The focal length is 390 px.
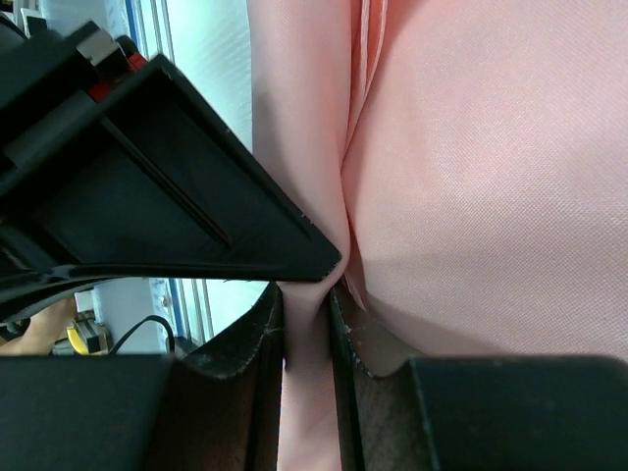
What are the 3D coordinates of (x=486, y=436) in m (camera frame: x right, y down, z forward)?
(0.014, 0.016, 0.031)

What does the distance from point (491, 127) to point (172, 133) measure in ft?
0.29

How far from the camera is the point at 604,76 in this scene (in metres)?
0.07

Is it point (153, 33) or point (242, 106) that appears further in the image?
point (153, 33)

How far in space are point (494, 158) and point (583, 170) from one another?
0.065 ft

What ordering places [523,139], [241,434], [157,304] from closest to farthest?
[241,434]
[523,139]
[157,304]

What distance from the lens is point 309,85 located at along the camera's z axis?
12.2cm

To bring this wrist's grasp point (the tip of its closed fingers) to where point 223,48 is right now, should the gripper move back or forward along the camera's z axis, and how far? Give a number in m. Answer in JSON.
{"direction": "forward", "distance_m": 0.045}

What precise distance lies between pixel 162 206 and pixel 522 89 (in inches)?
3.93

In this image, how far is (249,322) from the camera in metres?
0.10

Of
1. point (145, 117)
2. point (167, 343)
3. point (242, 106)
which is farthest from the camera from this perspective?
point (167, 343)

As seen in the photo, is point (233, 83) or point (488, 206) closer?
point (488, 206)

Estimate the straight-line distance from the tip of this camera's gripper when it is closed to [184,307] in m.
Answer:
0.19

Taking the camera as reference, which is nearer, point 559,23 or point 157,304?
point 559,23

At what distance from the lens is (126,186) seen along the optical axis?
0.367 feet

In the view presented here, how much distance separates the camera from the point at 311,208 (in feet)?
0.43

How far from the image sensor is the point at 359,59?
0.406 feet

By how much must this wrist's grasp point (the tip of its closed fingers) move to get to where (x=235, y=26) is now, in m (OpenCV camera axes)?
(-0.035, -0.121, 0.034)

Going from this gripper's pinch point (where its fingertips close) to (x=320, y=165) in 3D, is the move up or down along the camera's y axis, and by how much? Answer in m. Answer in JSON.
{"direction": "up", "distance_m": 0.044}

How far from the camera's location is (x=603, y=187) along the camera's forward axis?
0.256 feet

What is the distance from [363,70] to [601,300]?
92 millimetres

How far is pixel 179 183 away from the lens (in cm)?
11.4

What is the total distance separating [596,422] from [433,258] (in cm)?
8.5

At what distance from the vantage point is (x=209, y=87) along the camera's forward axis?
21.3cm

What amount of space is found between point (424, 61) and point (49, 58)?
0.10 m

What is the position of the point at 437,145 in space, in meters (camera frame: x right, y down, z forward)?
(0.035, -0.026, 0.108)

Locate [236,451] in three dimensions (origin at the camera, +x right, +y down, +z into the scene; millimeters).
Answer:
(-13, 36, 63)
